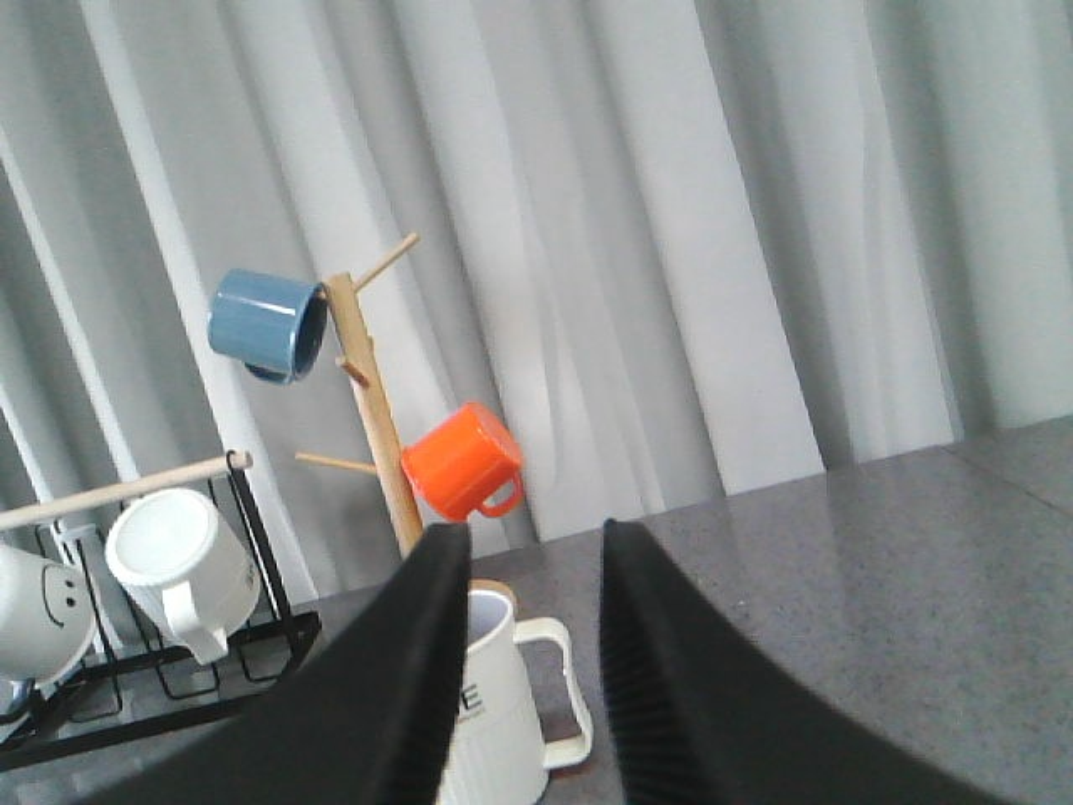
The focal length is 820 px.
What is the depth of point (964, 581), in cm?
52.9
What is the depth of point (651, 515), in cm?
78.0
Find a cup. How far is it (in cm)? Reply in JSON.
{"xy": [173, 552], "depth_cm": 57.1}
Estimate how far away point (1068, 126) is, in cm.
69.2
